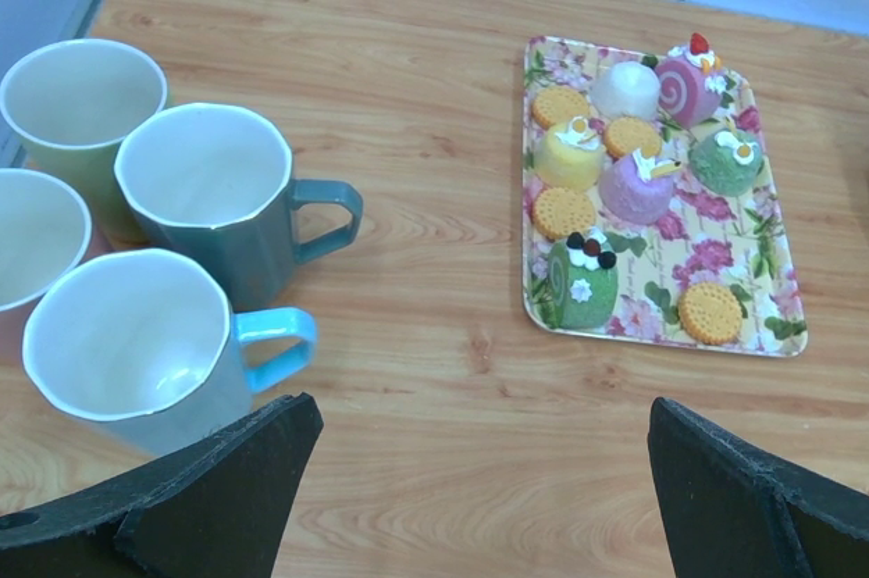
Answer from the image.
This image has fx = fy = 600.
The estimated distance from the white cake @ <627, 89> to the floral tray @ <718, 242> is 0.149 meters.
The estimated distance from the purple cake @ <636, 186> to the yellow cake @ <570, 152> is 0.056 meters.
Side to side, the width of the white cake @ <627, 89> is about 0.057 meters.
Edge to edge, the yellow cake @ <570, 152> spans 0.053 meters.
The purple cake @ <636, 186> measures 0.055 meters across.
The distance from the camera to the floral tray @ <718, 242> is 0.476 meters.
